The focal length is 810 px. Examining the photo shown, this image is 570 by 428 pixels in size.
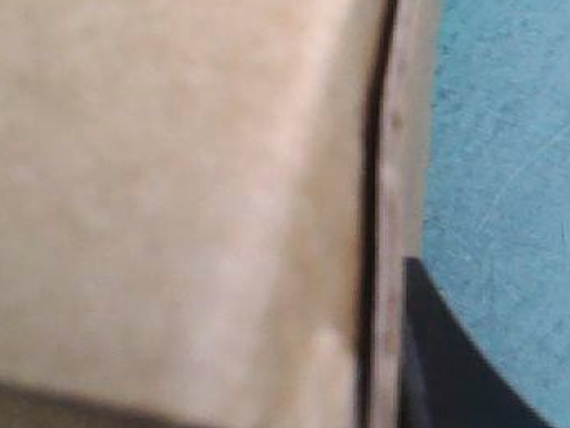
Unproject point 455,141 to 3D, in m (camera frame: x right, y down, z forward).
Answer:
(0.062, -0.026, 0.295)

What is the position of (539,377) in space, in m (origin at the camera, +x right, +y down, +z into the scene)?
(0.083, 0.053, 0.270)

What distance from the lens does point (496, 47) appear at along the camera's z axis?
30.4 centimetres

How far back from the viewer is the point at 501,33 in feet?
1.00

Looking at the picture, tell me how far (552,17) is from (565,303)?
0.11 metres

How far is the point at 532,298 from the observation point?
0.909 feet

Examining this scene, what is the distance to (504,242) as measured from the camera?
0.28m

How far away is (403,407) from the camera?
0.273 ft

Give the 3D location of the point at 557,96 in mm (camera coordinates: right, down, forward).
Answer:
(102, -43, 296)

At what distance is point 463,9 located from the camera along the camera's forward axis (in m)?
0.31

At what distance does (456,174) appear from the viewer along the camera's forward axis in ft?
0.96

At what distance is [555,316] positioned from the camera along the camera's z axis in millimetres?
275

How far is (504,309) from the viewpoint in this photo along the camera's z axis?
277 millimetres

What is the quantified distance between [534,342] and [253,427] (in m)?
0.21
